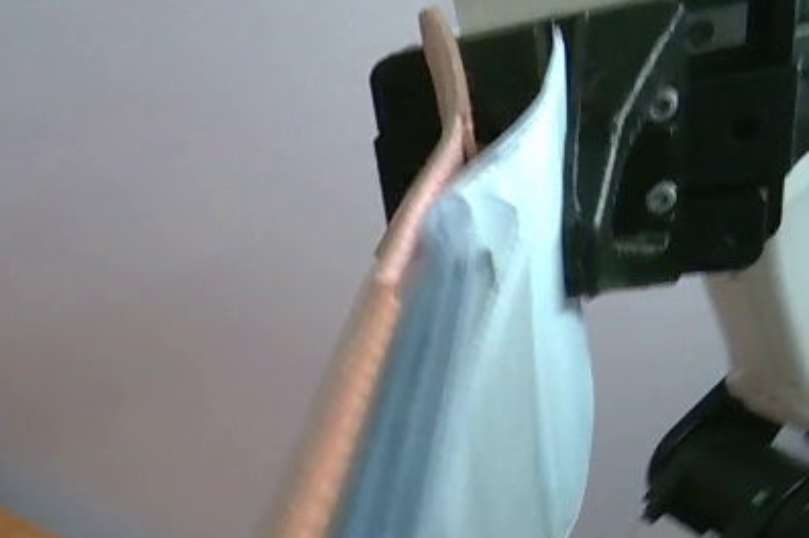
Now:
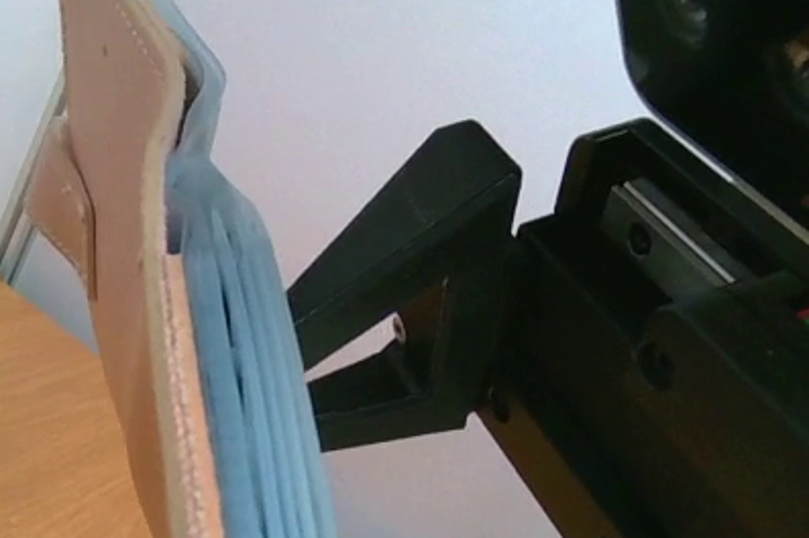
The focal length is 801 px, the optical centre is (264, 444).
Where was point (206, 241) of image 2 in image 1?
moved
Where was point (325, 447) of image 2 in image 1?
moved
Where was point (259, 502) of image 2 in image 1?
moved
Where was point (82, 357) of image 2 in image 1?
out of view
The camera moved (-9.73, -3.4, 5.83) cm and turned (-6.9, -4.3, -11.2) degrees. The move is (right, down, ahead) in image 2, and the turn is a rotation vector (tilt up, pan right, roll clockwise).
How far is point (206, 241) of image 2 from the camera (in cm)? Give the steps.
In image 1: it moved, so can't triangulate
Depth ≈ 9.1 cm
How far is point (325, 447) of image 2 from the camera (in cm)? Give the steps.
In image 1: it moved, so can't triangulate
Depth ≈ 16.4 cm
